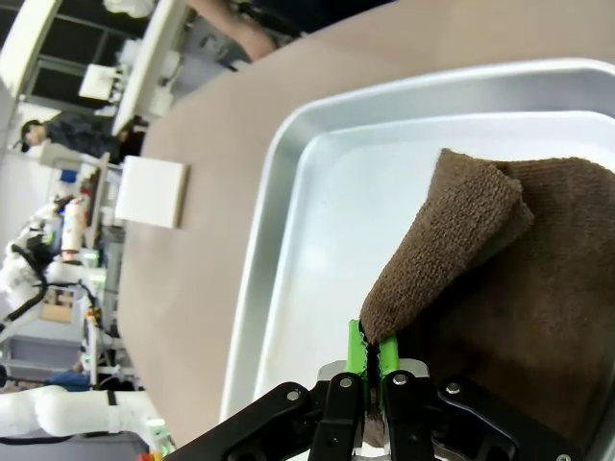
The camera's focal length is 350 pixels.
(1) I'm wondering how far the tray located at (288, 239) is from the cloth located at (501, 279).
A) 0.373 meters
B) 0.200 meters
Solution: B)
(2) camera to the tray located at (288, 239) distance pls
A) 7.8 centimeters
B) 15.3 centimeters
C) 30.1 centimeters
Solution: C)
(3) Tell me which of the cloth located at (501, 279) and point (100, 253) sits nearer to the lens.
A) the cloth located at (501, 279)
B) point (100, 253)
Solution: A)
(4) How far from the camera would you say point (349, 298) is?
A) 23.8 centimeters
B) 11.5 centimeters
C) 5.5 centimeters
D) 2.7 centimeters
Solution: A)
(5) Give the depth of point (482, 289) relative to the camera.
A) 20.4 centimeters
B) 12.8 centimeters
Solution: B)
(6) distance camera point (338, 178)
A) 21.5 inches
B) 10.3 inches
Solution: B)
